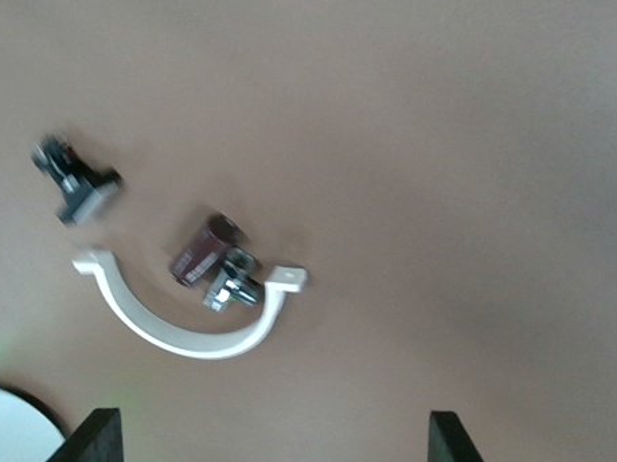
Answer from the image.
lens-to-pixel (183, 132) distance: 0.387 m.
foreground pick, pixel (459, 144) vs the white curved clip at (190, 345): Pixel (459, 144).
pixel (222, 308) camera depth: 0.459 m.
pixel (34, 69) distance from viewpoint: 0.387 m.
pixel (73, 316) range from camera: 0.503 m.
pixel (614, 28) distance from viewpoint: 0.301 m.
